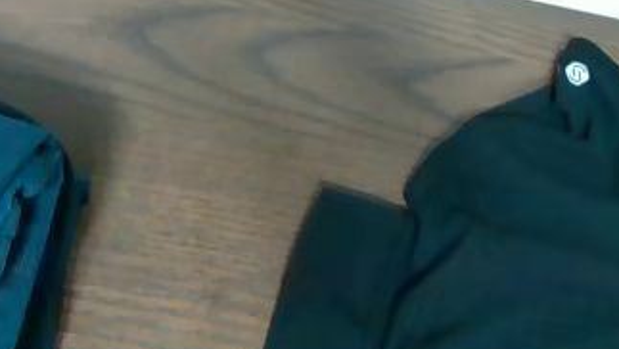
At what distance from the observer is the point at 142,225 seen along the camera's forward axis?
0.410 metres

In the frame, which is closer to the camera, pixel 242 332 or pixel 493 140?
pixel 242 332

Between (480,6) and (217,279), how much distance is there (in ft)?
1.008

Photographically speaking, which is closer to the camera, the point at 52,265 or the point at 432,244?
the point at 52,265

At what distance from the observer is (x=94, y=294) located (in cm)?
39.2

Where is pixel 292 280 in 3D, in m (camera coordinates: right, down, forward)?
(-0.010, 0.068, 0.407)

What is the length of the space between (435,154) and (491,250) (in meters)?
0.080

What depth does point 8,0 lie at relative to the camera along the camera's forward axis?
17.92 inches

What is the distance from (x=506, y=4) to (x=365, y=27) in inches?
5.16

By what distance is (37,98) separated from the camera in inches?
17.00

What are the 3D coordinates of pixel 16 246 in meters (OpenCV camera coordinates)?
(-0.134, 0.033, 0.306)

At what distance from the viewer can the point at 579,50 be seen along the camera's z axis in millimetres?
497

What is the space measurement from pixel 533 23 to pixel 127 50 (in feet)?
1.066

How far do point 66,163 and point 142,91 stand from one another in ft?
0.432

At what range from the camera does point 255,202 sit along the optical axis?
1.392 feet

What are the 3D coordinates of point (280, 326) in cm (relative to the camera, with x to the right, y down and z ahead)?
(-1.7, 9.5, 39.6)

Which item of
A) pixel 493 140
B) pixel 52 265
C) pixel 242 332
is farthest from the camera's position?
pixel 493 140

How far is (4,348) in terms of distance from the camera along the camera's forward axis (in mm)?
308

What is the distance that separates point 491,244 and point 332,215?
0.115 m

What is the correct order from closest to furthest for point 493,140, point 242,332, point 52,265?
point 52,265 → point 242,332 → point 493,140

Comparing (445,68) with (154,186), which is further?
(445,68)

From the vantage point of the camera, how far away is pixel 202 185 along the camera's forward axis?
0.424 m

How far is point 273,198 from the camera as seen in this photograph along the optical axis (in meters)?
0.427
